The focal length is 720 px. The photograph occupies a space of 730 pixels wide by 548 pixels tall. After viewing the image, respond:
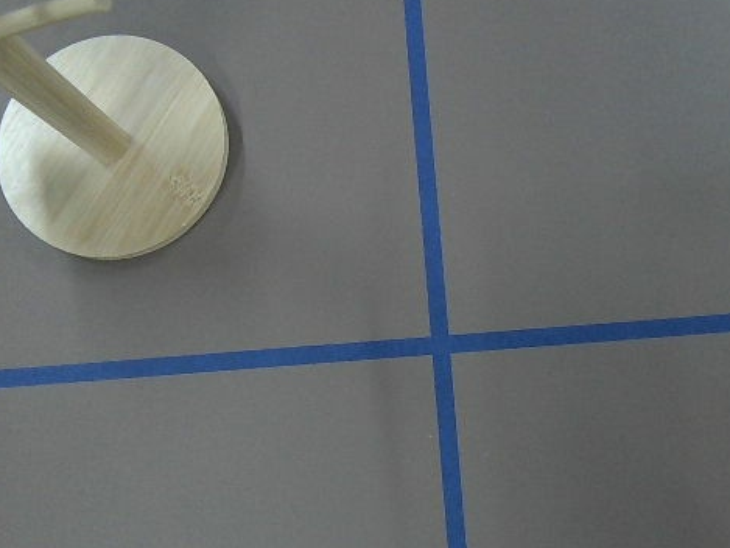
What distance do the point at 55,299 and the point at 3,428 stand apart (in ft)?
0.245

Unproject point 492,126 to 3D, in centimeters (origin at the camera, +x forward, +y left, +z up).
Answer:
(40.9, -7.2, 8.3)

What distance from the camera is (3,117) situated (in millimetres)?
417

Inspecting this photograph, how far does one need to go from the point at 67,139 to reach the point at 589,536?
13.97 inches

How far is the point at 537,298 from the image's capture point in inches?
15.47

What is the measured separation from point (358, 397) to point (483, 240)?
0.362 feet

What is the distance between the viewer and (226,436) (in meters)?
0.394

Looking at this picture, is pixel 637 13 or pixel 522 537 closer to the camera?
pixel 522 537

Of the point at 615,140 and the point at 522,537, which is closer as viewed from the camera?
the point at 522,537

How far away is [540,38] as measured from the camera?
0.415 m

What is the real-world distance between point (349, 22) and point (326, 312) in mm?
169

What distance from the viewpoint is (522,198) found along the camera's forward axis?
40.2 cm

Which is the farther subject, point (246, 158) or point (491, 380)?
point (246, 158)

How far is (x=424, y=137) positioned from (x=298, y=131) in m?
0.072

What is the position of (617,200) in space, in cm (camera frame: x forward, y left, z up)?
(39.8, -14.0, 4.1)

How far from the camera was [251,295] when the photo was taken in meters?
0.404

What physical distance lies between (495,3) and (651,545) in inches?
12.30

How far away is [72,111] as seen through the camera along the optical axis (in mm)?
348

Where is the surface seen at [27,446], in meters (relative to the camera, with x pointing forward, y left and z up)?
(0.401, 0.183, -0.093)

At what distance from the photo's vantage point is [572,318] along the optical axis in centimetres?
39.0

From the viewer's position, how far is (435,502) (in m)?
0.381
